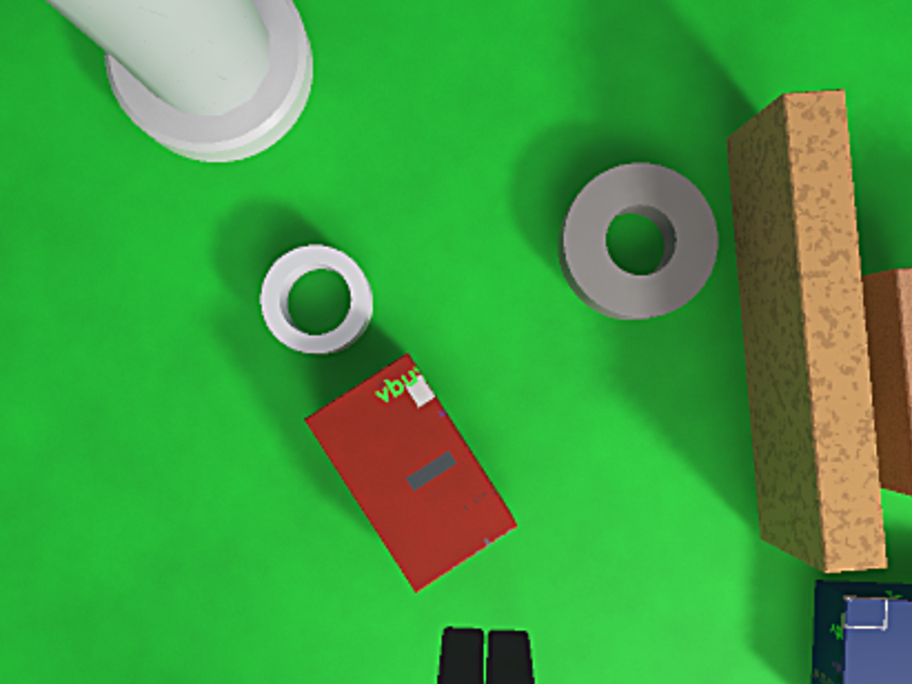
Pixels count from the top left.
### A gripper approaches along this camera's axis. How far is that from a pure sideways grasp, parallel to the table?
88 degrees

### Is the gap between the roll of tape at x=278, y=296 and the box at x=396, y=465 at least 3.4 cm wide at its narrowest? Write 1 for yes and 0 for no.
0

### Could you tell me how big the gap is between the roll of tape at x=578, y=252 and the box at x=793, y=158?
1.5 cm

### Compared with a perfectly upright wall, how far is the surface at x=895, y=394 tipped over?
0 degrees

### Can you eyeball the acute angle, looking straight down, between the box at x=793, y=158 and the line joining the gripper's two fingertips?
83 degrees

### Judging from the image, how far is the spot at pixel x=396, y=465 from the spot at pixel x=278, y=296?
9.2 cm

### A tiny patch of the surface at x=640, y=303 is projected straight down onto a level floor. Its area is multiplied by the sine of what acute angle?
90 degrees

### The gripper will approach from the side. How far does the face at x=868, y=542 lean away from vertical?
90 degrees

